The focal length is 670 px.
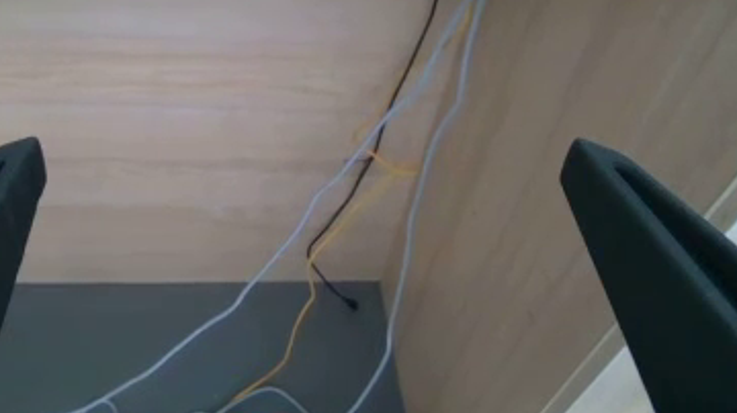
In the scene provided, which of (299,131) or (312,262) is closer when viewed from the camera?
(299,131)

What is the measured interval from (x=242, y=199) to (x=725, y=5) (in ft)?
2.449

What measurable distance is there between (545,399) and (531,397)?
3.1 cm

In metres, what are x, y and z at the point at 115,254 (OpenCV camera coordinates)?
(-0.437, 0.086, 1.146)

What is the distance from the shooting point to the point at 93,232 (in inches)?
43.16

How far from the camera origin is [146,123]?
94.8cm

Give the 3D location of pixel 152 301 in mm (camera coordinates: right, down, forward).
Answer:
(-388, 174, 1202)

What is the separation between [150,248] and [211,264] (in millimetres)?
117

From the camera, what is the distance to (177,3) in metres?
0.819

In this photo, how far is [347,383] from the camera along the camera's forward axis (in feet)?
3.870

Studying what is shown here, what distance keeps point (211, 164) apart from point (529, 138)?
484 mm

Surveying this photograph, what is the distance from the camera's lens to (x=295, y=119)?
3.252 feet

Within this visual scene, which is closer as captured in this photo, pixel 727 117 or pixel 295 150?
pixel 727 117

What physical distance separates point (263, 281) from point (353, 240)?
7.53 inches

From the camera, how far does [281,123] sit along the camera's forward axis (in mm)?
993

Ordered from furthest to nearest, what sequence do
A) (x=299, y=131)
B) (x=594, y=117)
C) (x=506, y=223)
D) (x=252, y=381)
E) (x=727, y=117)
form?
(x=252, y=381) > (x=299, y=131) > (x=506, y=223) > (x=594, y=117) > (x=727, y=117)

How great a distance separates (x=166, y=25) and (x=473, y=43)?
0.391 meters

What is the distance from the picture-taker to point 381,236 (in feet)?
3.984

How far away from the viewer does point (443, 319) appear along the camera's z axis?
1.010 metres

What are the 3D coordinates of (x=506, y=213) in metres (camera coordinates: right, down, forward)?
(0.156, 0.008, 0.823)

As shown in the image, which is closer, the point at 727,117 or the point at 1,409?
the point at 727,117

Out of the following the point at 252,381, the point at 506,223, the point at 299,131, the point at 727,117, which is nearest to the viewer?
the point at 727,117

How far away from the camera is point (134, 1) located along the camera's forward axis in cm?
80.5
